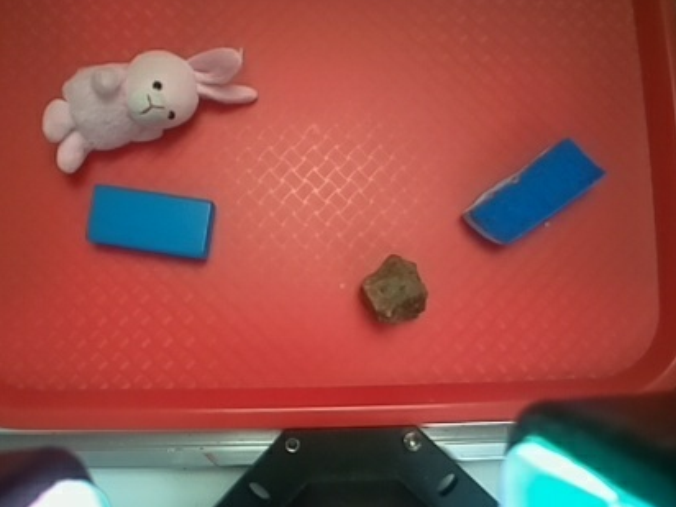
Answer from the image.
the depth at the spot at 591,179?
0.291 metres
Depth of the spot at 225,0 from the viewer?
0.298 metres
Where in the image can you see the tray? Don't guess: give "None" if it isn't shown.
307,384
